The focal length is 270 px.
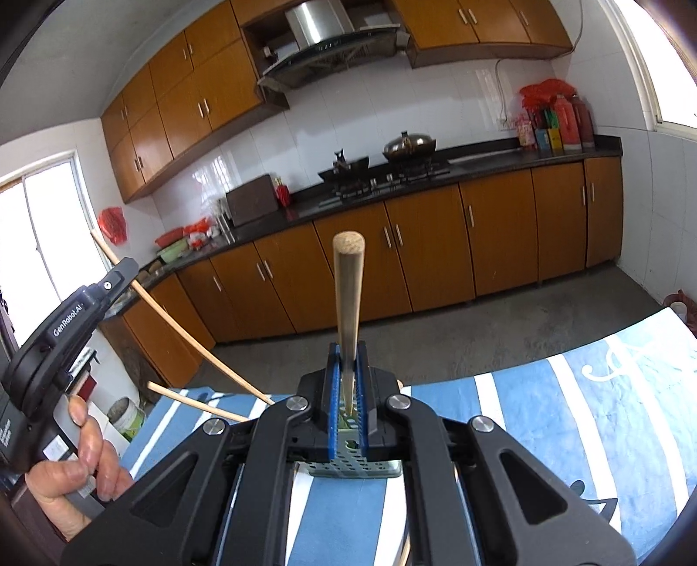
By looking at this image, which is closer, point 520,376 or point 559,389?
point 559,389

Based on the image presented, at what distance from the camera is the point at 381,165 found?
5.411 feet

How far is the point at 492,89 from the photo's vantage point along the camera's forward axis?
50.06 inches

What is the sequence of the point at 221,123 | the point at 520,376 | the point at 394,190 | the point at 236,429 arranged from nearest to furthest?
1. the point at 236,429
2. the point at 520,376
3. the point at 394,190
4. the point at 221,123

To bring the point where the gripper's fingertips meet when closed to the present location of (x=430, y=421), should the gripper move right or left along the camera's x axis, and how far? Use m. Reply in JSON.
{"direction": "right", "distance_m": 0.022}

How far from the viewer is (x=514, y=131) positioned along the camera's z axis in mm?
1379

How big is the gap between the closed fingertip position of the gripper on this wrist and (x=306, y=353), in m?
1.552

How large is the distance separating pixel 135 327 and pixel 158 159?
1223 mm

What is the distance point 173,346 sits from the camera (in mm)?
1529

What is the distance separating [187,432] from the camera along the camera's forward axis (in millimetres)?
420

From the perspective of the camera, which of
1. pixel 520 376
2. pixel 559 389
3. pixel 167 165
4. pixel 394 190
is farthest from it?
pixel 167 165

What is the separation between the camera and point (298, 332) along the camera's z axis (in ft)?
5.908

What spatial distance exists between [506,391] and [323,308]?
1.343m

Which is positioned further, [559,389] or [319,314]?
[319,314]

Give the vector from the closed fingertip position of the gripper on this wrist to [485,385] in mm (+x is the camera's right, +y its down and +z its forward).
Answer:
(206, 119, 216)

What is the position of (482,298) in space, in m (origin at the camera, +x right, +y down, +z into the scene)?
(0.819, 0.095, 1.498)

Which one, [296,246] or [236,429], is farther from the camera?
[296,246]

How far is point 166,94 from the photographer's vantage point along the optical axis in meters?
1.226

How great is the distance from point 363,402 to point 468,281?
4.814 ft

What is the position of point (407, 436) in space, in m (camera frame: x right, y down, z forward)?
(0.016, 0.042, 0.064)

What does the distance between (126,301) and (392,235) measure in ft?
5.525

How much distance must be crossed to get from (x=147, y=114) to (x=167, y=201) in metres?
0.942

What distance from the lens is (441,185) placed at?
3.829ft

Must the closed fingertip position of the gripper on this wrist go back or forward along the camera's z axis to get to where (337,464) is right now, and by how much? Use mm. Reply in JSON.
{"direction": "forward", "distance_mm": 141}

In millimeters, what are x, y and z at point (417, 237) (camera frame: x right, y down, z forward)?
(346, -230, 1312)

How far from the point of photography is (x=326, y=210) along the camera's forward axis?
4.340ft

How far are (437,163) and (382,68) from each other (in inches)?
30.07
